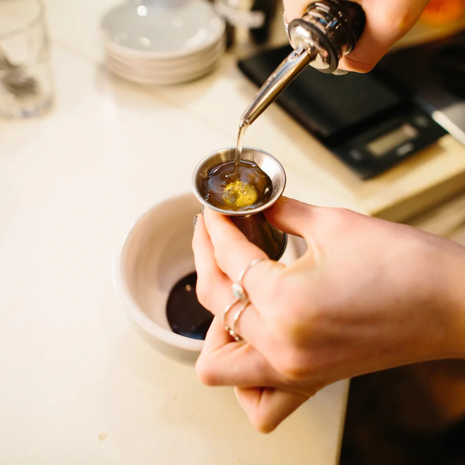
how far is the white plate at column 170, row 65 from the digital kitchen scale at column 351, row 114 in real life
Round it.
6 inches

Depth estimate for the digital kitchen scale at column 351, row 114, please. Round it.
16 inches

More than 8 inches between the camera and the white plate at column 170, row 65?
yes

